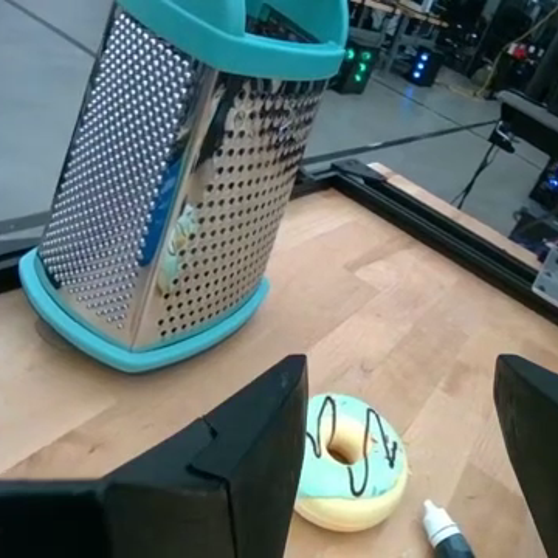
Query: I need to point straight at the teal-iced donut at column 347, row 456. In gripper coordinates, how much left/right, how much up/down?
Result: Left 1.4 centimetres, down 13.7 centimetres.
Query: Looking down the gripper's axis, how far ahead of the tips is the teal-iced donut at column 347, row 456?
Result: 14.1 centimetres.
